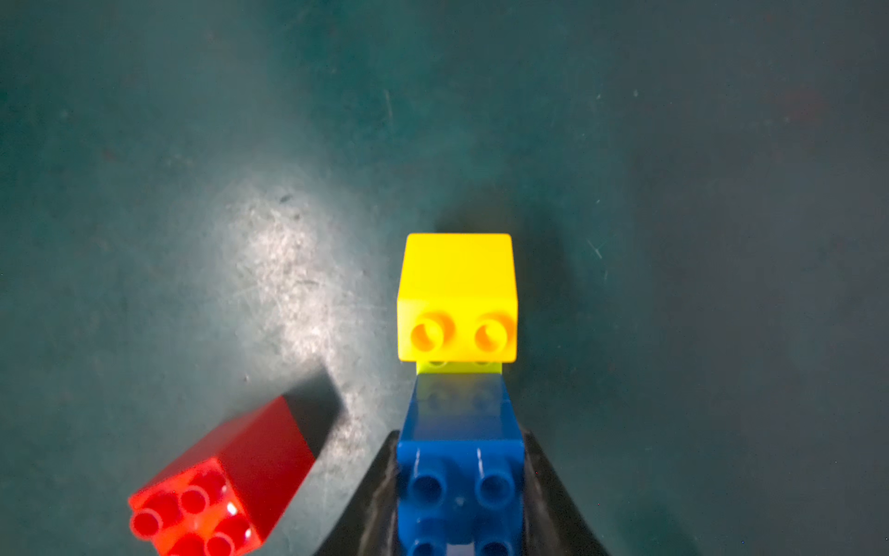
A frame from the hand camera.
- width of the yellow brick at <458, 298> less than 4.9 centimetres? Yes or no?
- Yes
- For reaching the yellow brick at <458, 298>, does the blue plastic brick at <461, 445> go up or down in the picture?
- Up
